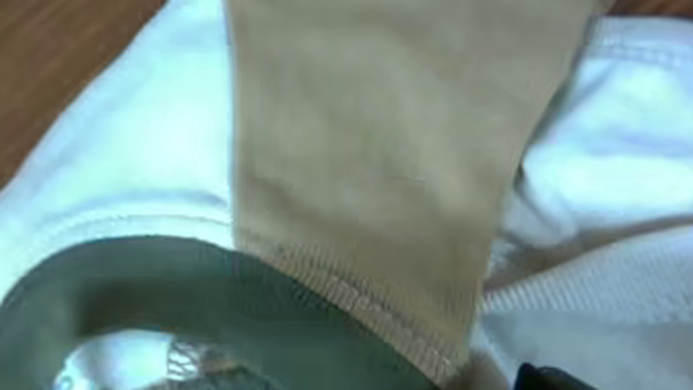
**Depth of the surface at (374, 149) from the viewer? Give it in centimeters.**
The estimated depth of the surface at (374, 149) from the camera is 12.7 cm.

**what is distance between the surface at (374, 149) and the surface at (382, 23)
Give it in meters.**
The segment joining the surface at (374, 149) and the surface at (382, 23) has a length of 0.028 m.

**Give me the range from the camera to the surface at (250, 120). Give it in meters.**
The camera is separated from the surface at (250, 120) by 0.124 m.

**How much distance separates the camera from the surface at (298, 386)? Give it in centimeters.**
The z-distance from the camera to the surface at (298, 386) is 11.0 cm.

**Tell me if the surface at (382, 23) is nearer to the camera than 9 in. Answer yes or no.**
Yes.

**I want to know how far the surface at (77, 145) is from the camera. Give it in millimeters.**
From the lens, the surface at (77, 145) is about 128 mm away.

